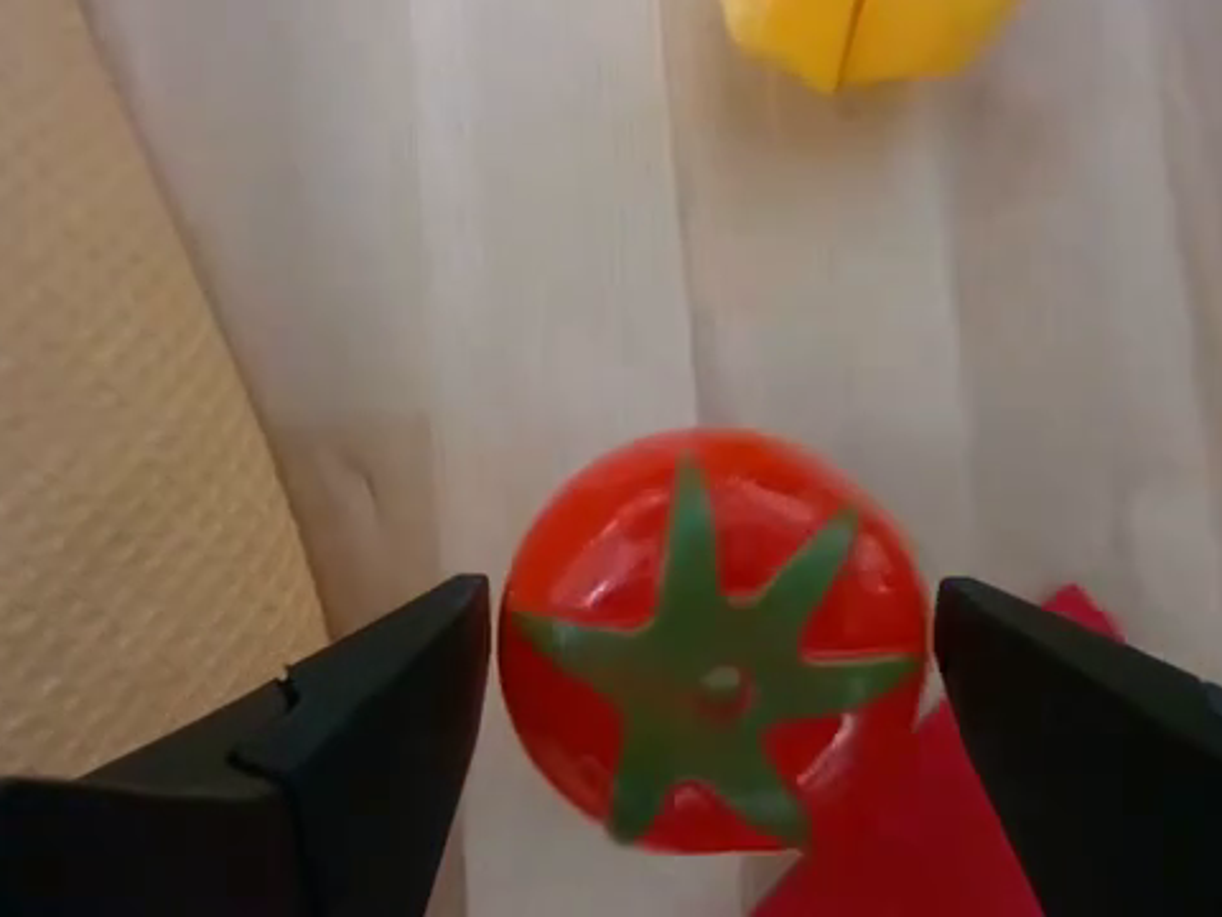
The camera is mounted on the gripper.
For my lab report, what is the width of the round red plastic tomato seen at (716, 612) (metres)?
0.051 metres wide.
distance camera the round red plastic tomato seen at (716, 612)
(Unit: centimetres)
Looks like 9.3 centimetres.
